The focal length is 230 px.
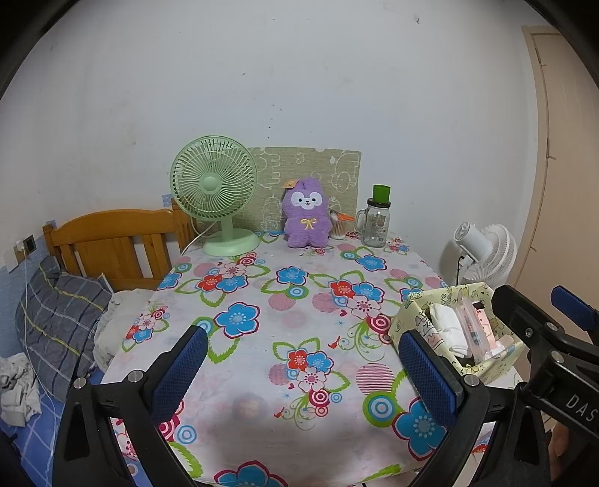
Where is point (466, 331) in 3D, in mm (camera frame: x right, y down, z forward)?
(229, 96, 250)

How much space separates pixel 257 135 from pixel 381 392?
2.373 ft

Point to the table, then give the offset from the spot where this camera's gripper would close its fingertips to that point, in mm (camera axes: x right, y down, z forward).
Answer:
(299, 284), offset (-5, 15, 369)

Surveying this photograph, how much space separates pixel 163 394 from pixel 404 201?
86.9cm

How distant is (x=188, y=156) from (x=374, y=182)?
0.587 metres

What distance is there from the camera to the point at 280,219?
0.770 metres

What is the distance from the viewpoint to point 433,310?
29.8cm

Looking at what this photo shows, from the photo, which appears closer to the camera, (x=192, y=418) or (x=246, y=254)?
(x=192, y=418)

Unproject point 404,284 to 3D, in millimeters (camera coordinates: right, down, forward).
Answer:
(240, 54, 502)

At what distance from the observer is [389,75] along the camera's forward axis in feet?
1.788

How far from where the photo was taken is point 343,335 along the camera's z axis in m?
0.368

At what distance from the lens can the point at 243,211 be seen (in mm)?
746

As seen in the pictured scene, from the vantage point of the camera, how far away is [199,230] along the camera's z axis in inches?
29.76

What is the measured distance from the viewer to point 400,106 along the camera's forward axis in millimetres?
603

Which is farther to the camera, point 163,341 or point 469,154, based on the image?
point 469,154

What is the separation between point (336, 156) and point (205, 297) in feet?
1.872

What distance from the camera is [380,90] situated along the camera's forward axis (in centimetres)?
57.6

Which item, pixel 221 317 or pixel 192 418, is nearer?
pixel 192 418
